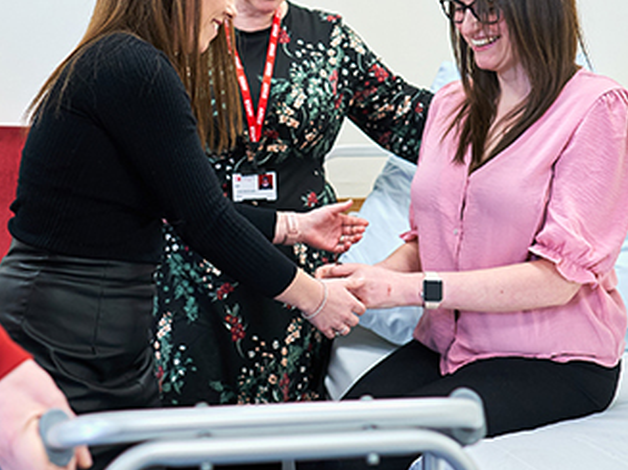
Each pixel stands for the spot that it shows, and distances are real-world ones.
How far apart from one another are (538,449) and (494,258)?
1.11 ft

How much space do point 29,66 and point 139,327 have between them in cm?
117

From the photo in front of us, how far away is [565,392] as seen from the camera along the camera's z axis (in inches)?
57.9

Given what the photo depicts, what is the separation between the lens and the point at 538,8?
1.51 m

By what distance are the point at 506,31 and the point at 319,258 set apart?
22.8 inches

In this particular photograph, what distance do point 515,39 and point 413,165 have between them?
1.91 ft

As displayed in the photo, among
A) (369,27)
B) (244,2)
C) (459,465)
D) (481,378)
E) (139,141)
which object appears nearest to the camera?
(459,465)

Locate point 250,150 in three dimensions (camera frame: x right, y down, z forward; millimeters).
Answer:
(-128, -169, 1736)

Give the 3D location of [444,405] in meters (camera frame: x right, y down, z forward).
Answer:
(0.10, 0.14, 0.74)

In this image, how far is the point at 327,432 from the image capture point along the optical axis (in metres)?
0.79

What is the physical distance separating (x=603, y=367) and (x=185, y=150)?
2.65 feet

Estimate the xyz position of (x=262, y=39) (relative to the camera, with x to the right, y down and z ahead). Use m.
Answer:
(-0.11, -0.41, 1.81)

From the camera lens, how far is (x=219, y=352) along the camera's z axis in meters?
1.71

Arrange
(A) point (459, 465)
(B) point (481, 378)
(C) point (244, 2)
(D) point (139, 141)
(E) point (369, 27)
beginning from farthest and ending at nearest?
1. (E) point (369, 27)
2. (C) point (244, 2)
3. (B) point (481, 378)
4. (D) point (139, 141)
5. (A) point (459, 465)

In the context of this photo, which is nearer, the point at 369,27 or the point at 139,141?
the point at 139,141

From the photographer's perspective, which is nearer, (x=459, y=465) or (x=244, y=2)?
(x=459, y=465)

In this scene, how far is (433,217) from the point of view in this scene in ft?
5.37

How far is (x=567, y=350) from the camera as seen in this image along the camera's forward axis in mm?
1501

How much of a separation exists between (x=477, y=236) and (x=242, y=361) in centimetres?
51

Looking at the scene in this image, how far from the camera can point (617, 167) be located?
1.46 m

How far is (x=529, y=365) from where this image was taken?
4.89 feet

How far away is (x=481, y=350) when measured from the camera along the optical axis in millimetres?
1534

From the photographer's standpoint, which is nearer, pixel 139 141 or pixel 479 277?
pixel 139 141
